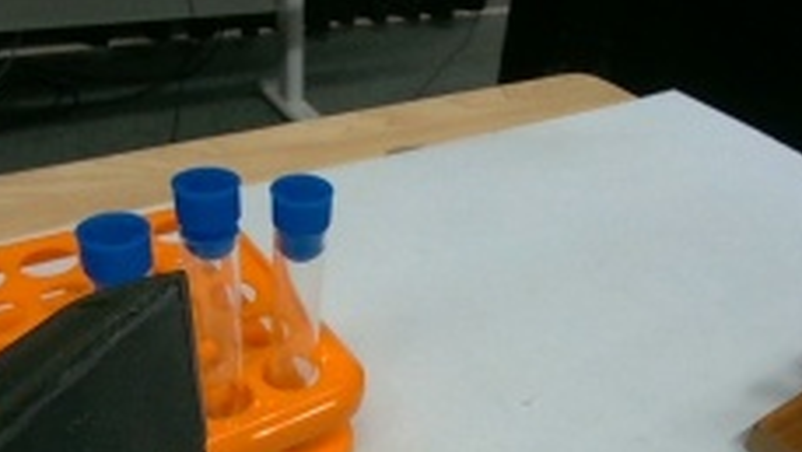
Using depth, how far is the blue-capped test tube at (x=302, y=194) from the blue cap at (x=204, y=187)? No need to be exact.

1 inch

